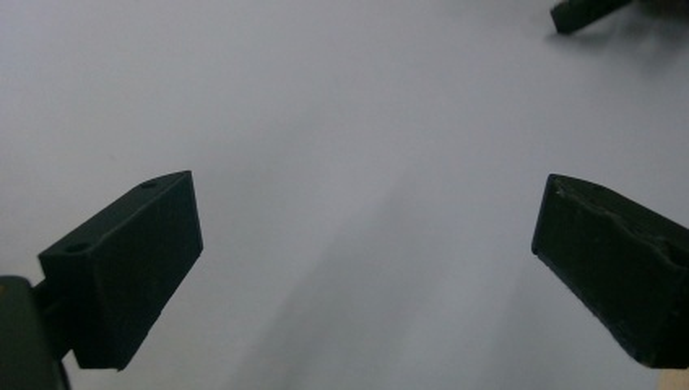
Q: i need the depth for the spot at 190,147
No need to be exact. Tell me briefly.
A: Roughly 19 centimetres.
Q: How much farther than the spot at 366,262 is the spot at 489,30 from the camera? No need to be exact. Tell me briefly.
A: Looks like 8 centimetres.
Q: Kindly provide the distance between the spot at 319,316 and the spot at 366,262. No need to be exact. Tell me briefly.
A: 3 centimetres
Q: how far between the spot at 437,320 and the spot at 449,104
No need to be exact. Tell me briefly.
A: Looks like 12 centimetres.
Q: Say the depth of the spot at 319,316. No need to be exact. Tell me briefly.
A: I'd say 15 centimetres.
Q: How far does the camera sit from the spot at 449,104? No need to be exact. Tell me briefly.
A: Roughly 21 centimetres.
